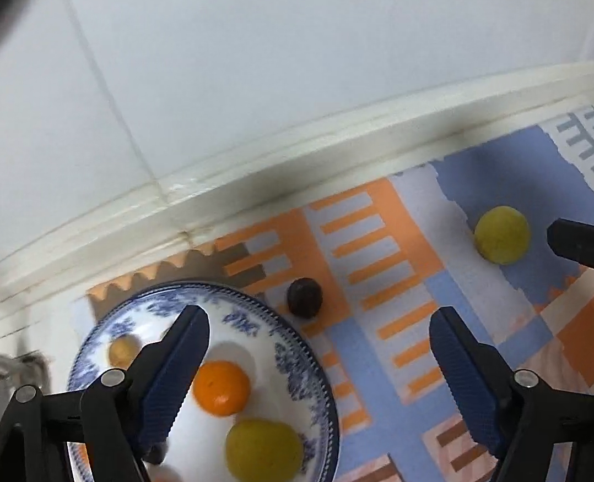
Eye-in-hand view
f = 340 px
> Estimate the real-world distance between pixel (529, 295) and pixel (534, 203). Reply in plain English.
It comes to 10.5 cm.
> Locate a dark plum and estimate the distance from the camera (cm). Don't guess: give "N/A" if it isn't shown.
(304, 297), 23.7 cm
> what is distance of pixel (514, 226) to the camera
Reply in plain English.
I'd estimate 22.5 cm.
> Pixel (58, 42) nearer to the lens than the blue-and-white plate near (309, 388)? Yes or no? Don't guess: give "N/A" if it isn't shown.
yes
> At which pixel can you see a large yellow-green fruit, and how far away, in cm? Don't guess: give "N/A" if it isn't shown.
(263, 452), 16.4 cm
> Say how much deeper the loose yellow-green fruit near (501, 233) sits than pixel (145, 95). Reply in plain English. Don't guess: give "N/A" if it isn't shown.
Around 3.5 cm, I think.
